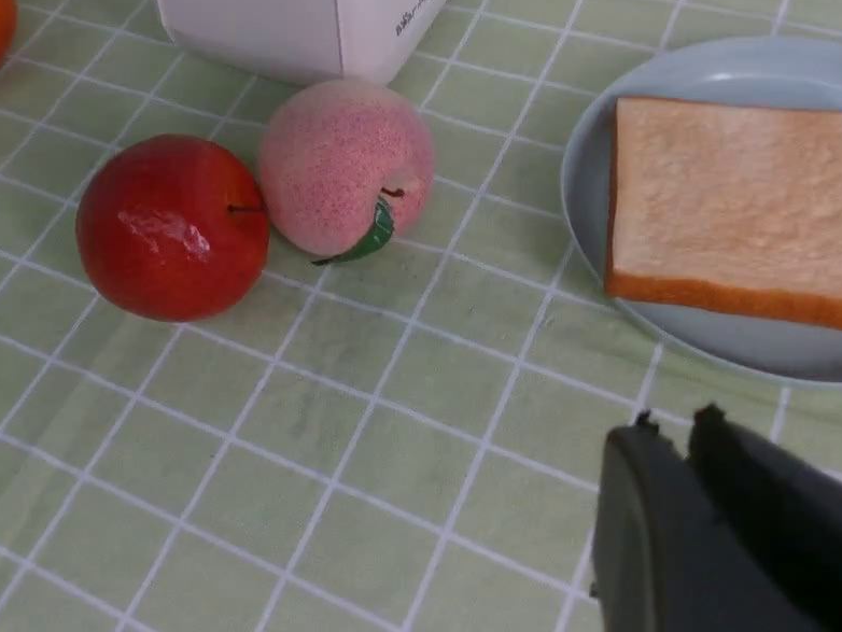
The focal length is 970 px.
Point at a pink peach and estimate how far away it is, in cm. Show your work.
Pixel: (344, 159)
Opposite edges: (257, 169), (433, 169)
Apparent size = 433 − 257 = 176 px
Physical size ≈ 7.6 cm
Distance = focal length × physical size / apparent size = 970 × 7.6 / 176 = 41.9 cm
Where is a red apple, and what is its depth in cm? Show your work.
Pixel: (171, 224)
Opposite edges: (75, 228), (268, 228)
Apparent size = 268 − 75 = 193 px
Physical size ≈ 8.2 cm
Distance = focal length × physical size / apparent size = 970 × 8.2 / 193 = 41.2 cm
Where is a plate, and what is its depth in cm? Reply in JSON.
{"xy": [746, 70], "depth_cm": 46.7}
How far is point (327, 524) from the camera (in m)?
0.380
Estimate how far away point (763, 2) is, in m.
0.508
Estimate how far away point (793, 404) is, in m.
0.377
